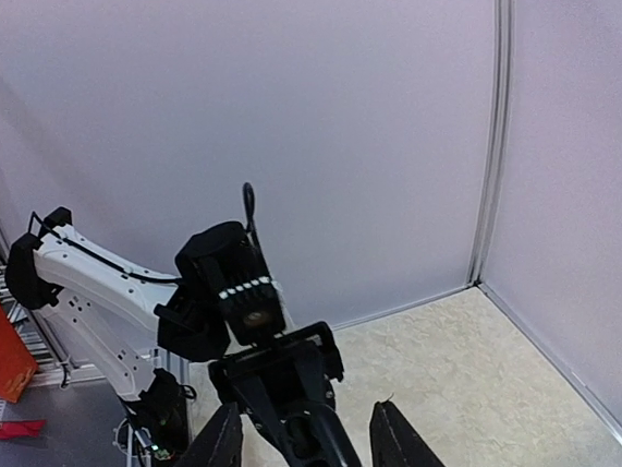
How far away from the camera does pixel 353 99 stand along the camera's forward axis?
61.2cm

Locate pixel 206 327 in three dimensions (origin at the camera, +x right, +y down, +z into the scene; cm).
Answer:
(-10.4, 9.4, 35.2)

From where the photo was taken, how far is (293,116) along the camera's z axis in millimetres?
597

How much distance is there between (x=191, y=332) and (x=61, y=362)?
0.578 meters

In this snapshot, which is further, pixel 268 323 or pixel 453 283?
pixel 453 283

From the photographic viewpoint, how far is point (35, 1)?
1.241 ft

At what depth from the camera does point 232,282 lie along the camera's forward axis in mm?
312

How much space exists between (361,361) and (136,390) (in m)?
0.428

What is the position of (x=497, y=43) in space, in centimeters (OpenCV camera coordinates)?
(38.3, -38.5, 62.5)

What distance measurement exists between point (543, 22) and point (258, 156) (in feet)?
1.926

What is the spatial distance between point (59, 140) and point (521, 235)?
3.008ft

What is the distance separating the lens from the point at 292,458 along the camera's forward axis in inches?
7.53

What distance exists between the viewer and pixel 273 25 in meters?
0.514

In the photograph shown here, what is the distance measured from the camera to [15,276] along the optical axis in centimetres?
36.2

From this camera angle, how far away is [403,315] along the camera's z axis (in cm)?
80.6

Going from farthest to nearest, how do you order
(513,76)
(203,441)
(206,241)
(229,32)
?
(513,76), (229,32), (206,241), (203,441)

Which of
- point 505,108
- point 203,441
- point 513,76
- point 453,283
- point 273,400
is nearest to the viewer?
point 203,441

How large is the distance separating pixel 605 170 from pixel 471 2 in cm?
39.6

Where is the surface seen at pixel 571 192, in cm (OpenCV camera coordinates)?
(48.4, -7.4, 57.1)

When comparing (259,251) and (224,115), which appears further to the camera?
(224,115)

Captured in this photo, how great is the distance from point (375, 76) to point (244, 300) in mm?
521

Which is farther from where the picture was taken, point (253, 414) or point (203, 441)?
point (253, 414)

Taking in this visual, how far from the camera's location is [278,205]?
2.190ft
